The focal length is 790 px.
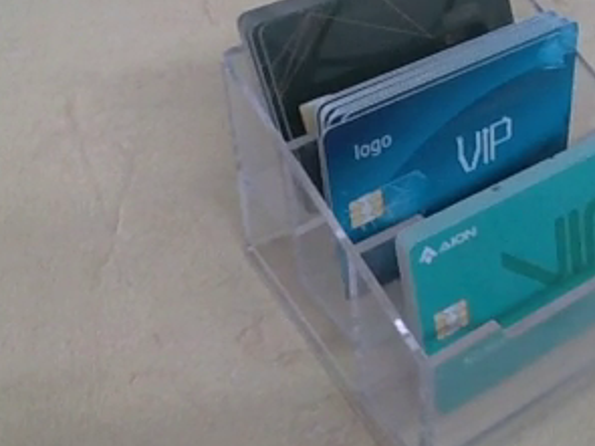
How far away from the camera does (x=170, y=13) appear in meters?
0.325

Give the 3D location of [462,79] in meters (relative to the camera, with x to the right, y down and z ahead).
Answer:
(0.045, -0.039, 0.216)

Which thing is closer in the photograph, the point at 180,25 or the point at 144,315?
the point at 144,315

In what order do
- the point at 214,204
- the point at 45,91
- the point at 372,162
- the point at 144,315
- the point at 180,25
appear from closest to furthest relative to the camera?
the point at 372,162
the point at 144,315
the point at 214,204
the point at 45,91
the point at 180,25

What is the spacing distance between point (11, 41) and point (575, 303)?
22.9cm

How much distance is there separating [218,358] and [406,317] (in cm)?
5.9

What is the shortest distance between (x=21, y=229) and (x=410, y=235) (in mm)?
130

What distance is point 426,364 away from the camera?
0.186 metres

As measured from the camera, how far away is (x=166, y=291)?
0.800 ft

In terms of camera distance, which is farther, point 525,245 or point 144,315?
point 144,315

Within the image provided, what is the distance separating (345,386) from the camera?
0.224m

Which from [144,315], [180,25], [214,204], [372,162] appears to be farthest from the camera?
[180,25]

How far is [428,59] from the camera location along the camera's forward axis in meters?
0.217

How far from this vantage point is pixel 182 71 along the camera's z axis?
0.998 ft

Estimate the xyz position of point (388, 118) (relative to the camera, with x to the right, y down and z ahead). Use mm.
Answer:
(24, -27, 207)

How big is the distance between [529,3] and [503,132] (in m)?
0.138

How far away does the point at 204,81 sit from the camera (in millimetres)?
302

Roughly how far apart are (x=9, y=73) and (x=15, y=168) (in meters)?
0.048

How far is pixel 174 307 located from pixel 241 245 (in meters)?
0.032

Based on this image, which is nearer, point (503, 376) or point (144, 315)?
point (503, 376)

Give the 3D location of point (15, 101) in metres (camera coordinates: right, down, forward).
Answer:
(-0.103, -0.044, 0.288)

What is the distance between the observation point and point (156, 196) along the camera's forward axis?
266 mm

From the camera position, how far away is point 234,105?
0.722 ft
